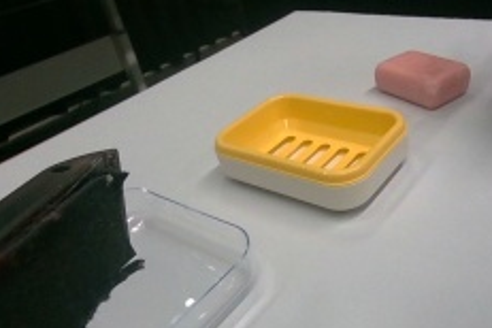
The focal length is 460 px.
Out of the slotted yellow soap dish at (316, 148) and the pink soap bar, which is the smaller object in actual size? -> the pink soap bar
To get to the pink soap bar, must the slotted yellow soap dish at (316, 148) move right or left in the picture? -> right
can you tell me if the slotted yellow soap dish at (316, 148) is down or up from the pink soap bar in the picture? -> down
